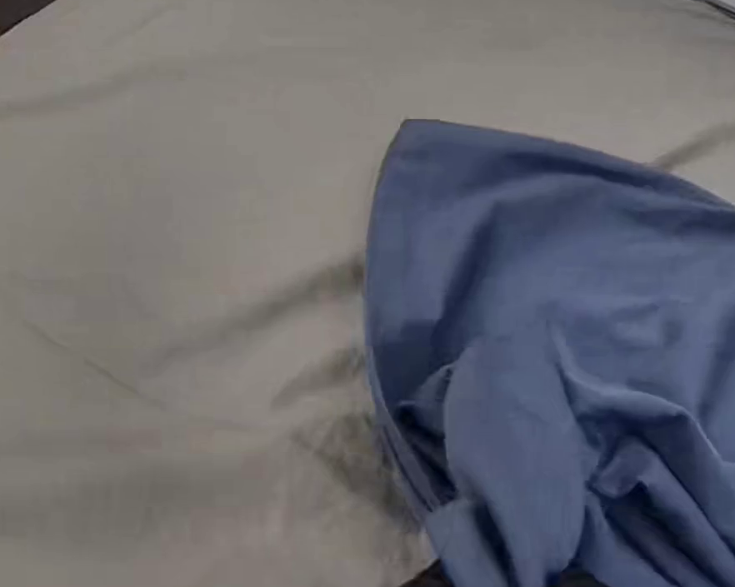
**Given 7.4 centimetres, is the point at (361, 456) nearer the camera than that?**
no

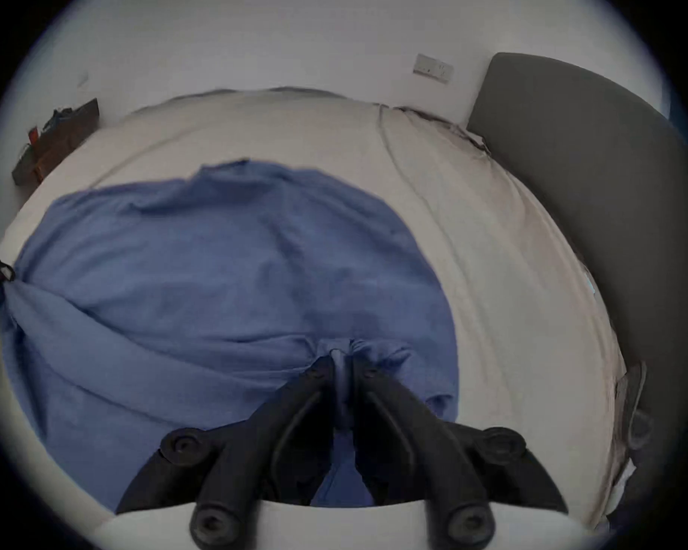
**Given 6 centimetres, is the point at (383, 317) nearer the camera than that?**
no

